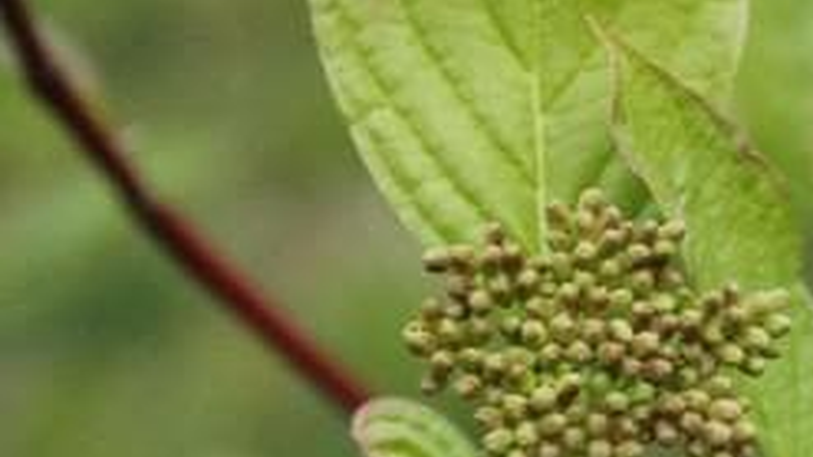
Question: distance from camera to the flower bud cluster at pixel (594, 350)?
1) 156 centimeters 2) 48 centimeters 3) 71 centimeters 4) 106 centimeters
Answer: 2

